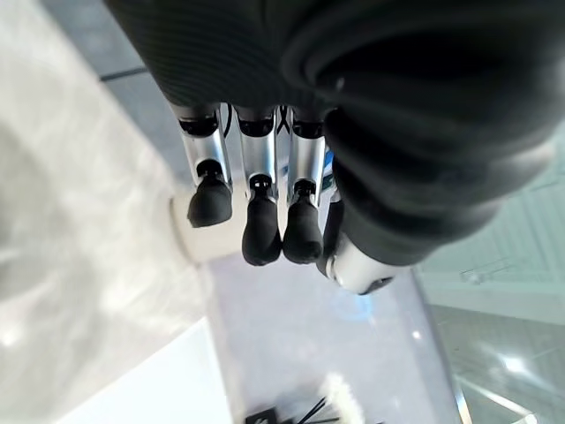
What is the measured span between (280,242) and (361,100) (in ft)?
0.302

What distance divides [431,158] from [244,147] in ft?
0.347

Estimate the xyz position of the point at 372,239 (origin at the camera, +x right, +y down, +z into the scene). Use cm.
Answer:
(2.6, 0.4, 8.6)

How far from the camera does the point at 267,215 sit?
0.472ft

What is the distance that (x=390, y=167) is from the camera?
6.1cm

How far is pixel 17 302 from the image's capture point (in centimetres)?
12.1

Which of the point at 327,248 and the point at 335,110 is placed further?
the point at 327,248

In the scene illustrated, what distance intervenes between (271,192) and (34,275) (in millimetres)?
123

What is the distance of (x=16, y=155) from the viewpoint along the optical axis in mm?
142

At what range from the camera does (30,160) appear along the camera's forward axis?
0.495 feet

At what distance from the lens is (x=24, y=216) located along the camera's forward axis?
0.137 metres

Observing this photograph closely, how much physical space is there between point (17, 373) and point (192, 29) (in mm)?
147

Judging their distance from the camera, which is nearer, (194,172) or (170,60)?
(170,60)

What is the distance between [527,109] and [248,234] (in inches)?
4.48

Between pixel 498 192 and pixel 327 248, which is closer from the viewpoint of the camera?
pixel 498 192

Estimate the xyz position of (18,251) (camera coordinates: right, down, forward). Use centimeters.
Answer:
(-12.7, 1.1, 12.9)

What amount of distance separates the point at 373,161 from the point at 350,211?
2.2 cm

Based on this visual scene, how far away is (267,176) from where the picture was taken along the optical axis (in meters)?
0.152

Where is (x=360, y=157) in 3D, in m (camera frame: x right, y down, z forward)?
(0.017, -0.017, 0.066)

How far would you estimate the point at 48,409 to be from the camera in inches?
4.63

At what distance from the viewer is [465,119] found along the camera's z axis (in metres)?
0.047
